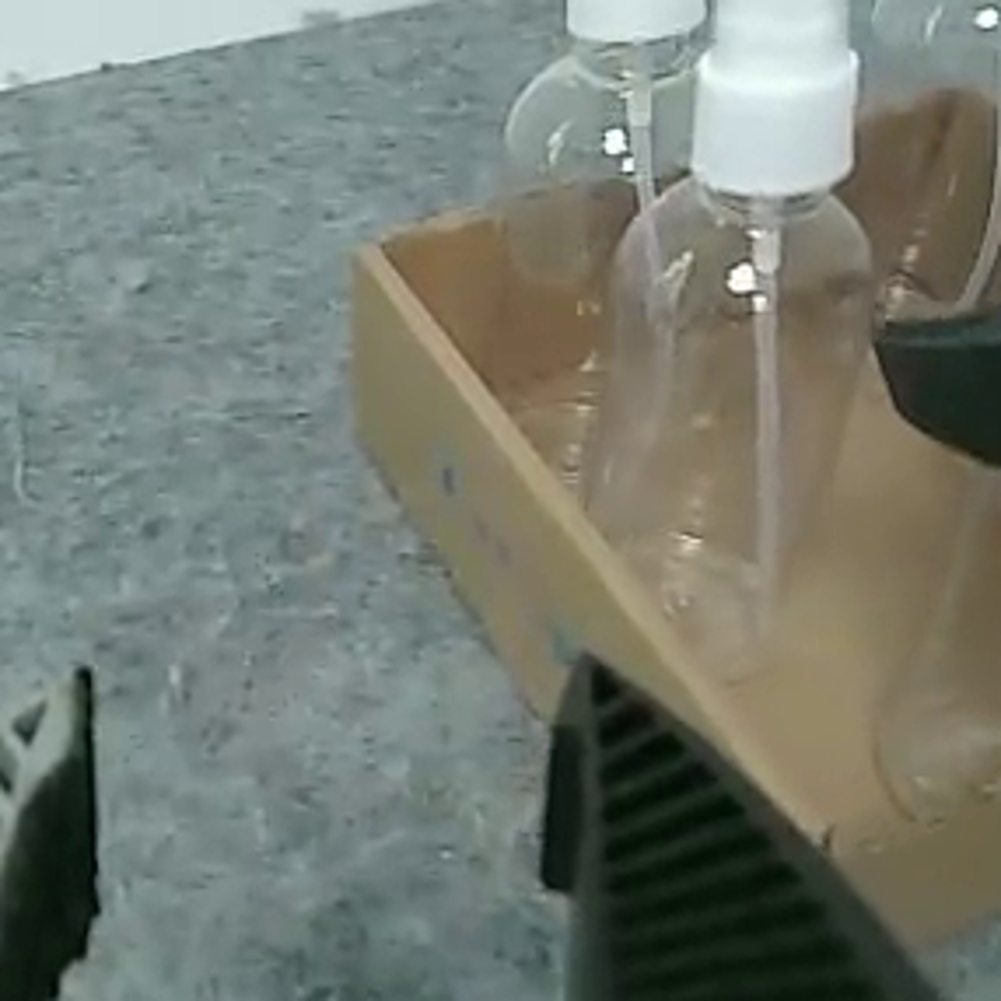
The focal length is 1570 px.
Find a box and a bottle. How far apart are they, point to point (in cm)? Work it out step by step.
Box: at (498, 491), depth: about 25.5 cm
Bottle: at (740, 351), depth: about 24.5 cm
Difference in the image plane: about 4.2 cm
Depth difference = 25.5 - 24.5 = 1.0 cm
Straight-line distance = sqrt(difference in the image plane^2 + depth difference^2) = sqrt(4.2^2 + 1.0^2) = 4.3 cm
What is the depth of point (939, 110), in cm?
30.4
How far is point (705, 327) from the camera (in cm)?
24.6
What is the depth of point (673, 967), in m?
0.094
